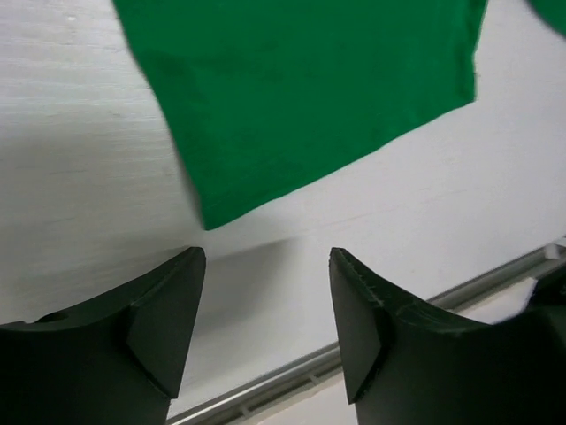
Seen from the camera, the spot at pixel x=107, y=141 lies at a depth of 115mm.
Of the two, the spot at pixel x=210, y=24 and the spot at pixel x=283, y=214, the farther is the spot at pixel x=283, y=214.
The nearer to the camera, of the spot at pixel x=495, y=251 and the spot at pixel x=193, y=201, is the spot at pixel x=193, y=201.
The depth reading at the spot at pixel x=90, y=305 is 85mm.
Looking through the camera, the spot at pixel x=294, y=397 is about 233mm away.
